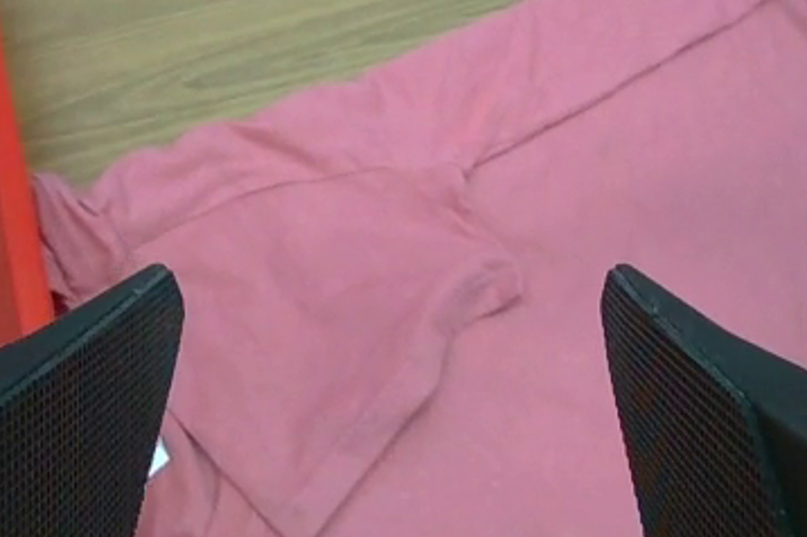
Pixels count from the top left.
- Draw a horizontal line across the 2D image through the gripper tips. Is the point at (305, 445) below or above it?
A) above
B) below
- B
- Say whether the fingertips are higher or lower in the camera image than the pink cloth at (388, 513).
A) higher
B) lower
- A
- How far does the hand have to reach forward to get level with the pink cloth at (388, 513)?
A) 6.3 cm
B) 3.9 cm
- A
